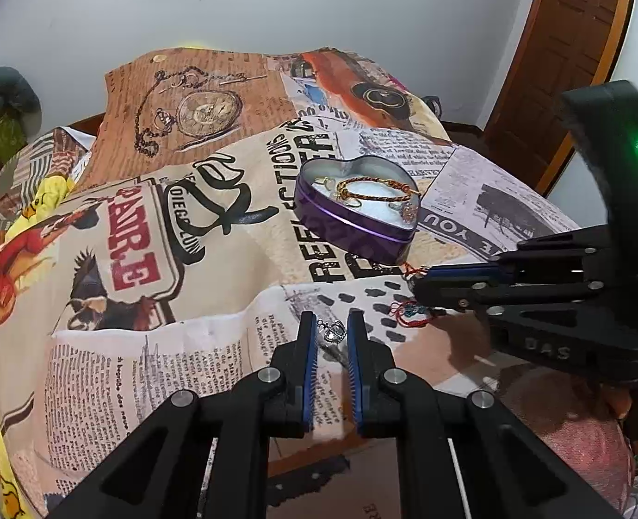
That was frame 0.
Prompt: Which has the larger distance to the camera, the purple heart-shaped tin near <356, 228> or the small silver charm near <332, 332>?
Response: purple heart-shaped tin

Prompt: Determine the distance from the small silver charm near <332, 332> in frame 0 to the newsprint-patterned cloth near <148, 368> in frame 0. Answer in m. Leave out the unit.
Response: 0.108

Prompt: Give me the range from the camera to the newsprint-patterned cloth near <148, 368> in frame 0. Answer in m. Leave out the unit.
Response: 0.130

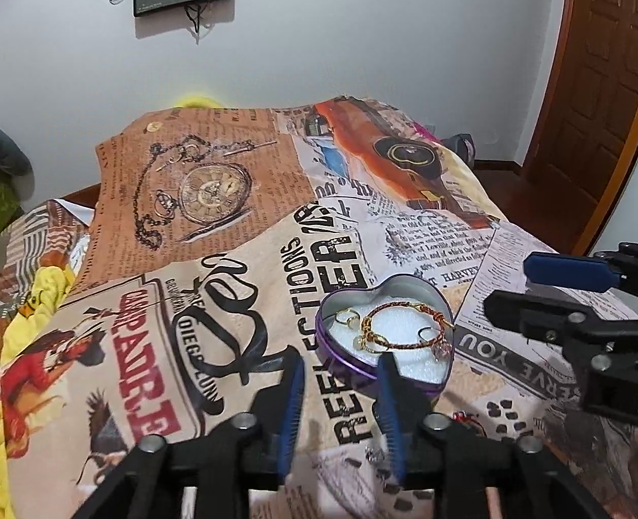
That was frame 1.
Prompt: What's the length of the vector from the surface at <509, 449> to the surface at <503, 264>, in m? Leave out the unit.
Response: 0.289

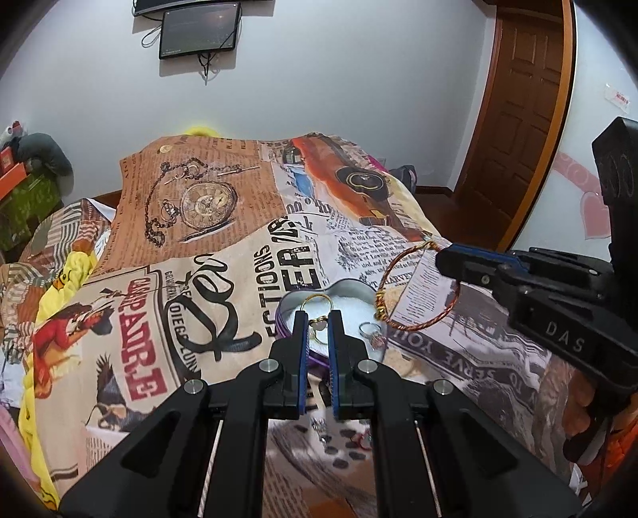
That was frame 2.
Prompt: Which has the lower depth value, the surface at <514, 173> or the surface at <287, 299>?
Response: surface at <287, 299>

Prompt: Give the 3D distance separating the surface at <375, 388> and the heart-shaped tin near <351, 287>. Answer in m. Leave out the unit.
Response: 0.170

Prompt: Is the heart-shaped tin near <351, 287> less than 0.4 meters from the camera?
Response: Yes

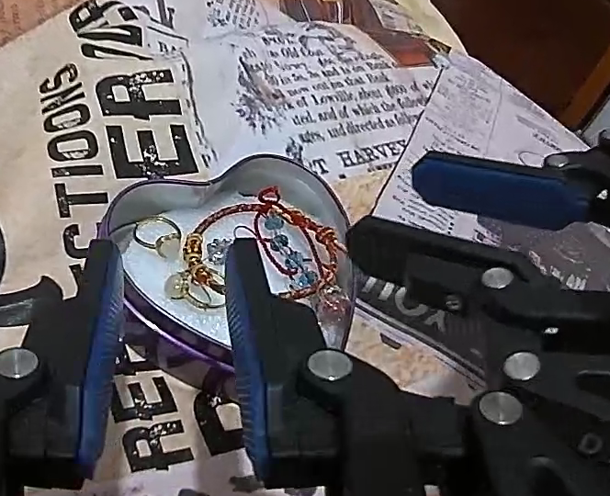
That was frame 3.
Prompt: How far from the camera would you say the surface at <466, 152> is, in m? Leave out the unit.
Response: 0.327

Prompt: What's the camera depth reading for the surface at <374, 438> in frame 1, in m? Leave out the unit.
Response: 0.166

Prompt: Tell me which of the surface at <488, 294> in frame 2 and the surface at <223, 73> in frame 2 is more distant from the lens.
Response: surface at <223, 73> in frame 2

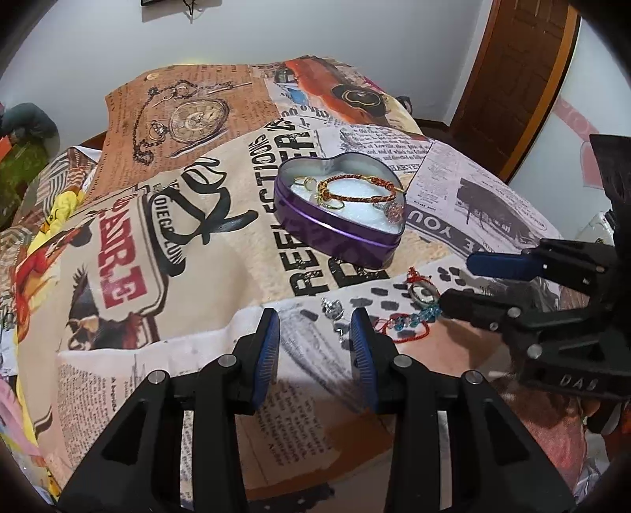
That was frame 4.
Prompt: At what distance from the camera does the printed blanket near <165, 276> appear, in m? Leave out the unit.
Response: 0.159

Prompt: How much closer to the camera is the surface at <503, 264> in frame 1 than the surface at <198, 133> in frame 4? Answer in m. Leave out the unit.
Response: 0.084

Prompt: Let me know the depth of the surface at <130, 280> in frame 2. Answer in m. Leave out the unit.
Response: 0.305

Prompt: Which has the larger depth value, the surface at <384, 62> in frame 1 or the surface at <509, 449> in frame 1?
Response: surface at <384, 62> in frame 1

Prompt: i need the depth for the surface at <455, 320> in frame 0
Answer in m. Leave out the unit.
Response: 0.163

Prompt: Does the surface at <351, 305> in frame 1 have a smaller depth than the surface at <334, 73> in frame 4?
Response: Yes

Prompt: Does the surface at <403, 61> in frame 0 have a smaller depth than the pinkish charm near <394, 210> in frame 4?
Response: No

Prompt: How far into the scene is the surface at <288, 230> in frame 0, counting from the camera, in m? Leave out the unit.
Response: 0.202

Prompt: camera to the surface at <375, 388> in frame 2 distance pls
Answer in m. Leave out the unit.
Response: 0.069

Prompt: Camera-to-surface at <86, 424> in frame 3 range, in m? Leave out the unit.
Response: 0.074

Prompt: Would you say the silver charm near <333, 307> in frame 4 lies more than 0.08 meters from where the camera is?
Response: Yes

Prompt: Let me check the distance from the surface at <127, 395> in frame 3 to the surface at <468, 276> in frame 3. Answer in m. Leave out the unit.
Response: 0.121

